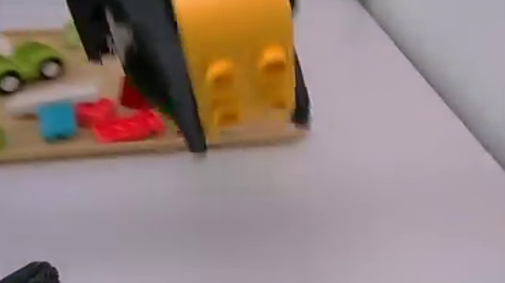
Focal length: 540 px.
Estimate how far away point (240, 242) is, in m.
0.447
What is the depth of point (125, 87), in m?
0.592
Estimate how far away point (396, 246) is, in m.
0.461
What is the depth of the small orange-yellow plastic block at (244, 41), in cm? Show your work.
Real size: about 3.2 cm
Opposite edges: (185, 55), (291, 30)
Size in pixels = sqrt((291 - 185)^2 + (55 - 30)^2) = 109 px
Depth = focal length * real size / size in pixels = 540 * 3.2 / 109 = 15.9 cm
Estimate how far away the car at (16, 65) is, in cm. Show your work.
Real size: about 4.2 cm
Opposite edges: (13, 51), (21, 87)
Size in pixels = sqrt((21 - 13)^2 + (87 - 51)^2) = 37 px
Depth = focal length * real size / size in pixels = 540 * 4.2 / 37 = 61.3 cm
